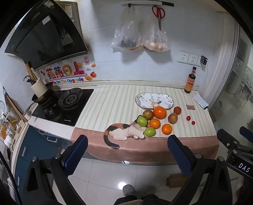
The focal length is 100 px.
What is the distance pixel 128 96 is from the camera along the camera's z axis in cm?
74.8

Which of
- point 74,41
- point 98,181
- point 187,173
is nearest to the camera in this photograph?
point 187,173

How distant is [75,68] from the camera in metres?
0.767

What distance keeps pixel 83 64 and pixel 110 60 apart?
0.862ft

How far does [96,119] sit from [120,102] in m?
0.215

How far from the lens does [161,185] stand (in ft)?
2.723

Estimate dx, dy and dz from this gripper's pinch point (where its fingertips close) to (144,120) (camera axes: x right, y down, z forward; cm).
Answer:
(9.6, 4.0, 40.5)

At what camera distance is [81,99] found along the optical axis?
2.513ft

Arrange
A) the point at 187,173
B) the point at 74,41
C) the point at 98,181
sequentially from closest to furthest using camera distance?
the point at 187,173 < the point at 74,41 < the point at 98,181

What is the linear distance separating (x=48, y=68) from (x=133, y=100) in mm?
1007

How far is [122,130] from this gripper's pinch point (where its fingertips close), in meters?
0.432

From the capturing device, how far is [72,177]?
3.019 feet

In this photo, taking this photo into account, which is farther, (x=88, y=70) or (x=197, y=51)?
(x=88, y=70)

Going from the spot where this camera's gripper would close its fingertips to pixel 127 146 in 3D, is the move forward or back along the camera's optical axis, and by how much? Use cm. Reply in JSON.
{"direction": "forward", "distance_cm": 35.1}

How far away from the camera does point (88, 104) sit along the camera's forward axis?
0.713 m

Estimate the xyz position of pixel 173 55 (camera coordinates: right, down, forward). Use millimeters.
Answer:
(348, -387, 590)

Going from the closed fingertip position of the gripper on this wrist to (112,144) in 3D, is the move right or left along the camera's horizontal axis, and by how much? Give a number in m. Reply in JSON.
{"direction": "left", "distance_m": 0.083}

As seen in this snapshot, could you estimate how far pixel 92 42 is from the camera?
58.2 cm

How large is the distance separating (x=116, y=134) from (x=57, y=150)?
48.17 inches

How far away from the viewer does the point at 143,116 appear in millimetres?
574

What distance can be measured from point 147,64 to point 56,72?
938 millimetres

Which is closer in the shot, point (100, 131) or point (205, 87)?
point (100, 131)

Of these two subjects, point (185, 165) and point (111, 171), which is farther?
point (111, 171)

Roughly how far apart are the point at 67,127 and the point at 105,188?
908 mm

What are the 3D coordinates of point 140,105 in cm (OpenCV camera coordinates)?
(8.8, -1.0, 65.4)

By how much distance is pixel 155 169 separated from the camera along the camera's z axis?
0.991 m

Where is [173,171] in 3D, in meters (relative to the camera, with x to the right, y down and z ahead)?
(0.600, 0.822, 0.939)
